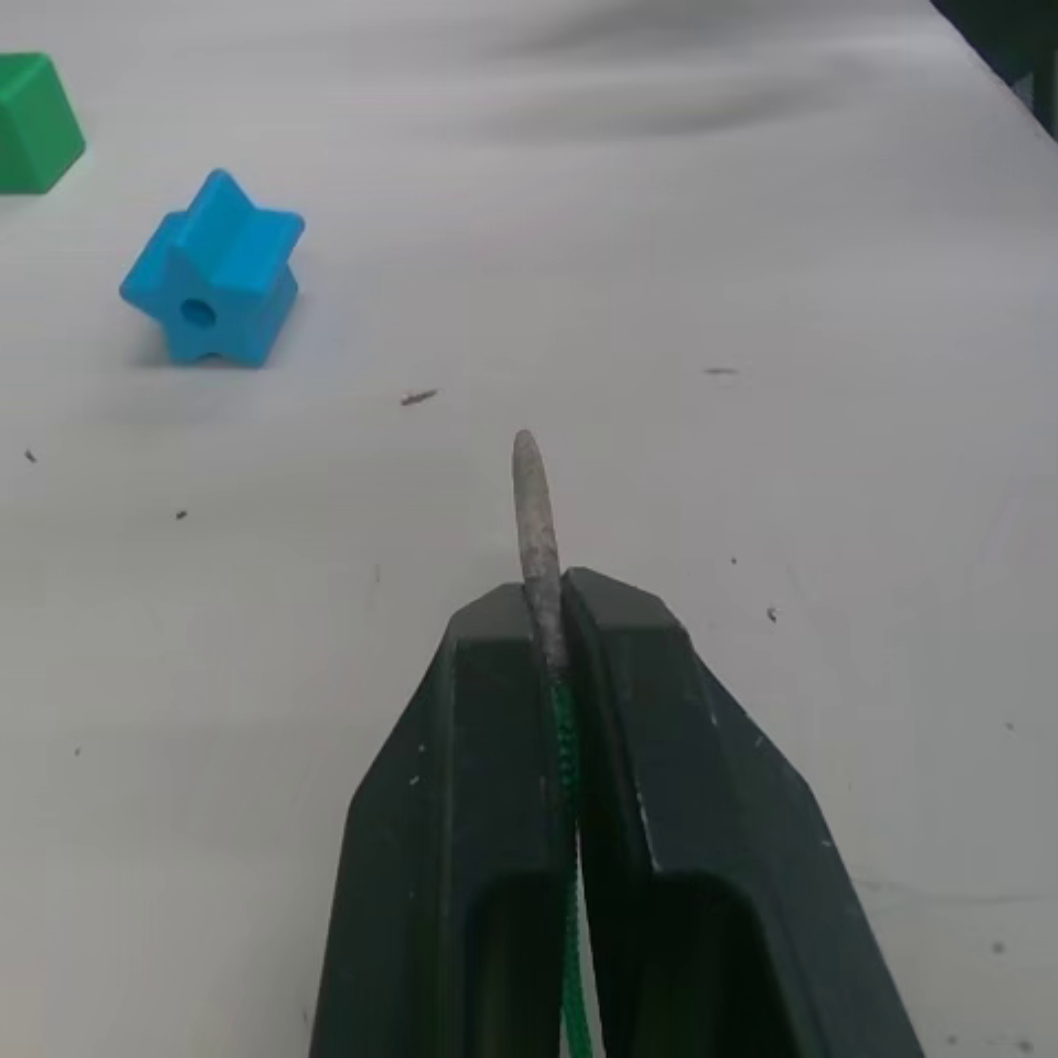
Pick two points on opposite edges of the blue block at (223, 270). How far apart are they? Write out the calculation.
Physical size: about 3.7 cm
Opposite edges: (172, 358), (259, 210)
Apparent size = sqrt((259 - 172)^2 + (358 - 210)^2) = 172 px
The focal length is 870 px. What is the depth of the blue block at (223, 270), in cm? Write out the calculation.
Depth = focal length * physical size / apparent size = 870 * 3.7 / 172 = 18.7 cm
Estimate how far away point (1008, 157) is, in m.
0.225
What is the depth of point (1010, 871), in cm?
10.6
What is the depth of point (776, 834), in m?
0.062
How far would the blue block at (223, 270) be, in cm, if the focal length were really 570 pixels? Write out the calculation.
Depth = focal length * physical size / apparent size = 570 * 3.7 / 172 = 12.3 cm
